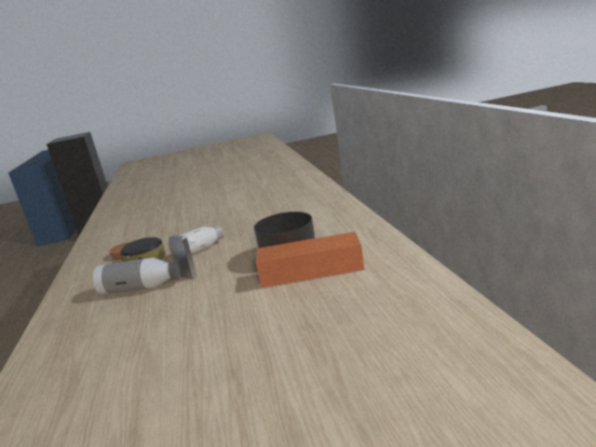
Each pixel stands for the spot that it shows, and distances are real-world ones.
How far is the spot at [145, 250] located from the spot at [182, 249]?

about 14cm

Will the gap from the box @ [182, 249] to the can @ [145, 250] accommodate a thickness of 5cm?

yes

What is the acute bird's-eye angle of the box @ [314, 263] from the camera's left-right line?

about 3 deg

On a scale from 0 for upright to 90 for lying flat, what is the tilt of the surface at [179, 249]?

about 0 deg

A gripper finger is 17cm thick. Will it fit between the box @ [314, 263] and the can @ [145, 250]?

yes

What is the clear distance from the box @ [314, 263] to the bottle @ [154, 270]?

about 15cm

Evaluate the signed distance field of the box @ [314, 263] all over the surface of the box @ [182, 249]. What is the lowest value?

about 12cm

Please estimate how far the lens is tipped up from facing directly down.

about 69 deg

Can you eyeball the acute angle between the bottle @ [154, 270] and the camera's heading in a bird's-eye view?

about 84 deg

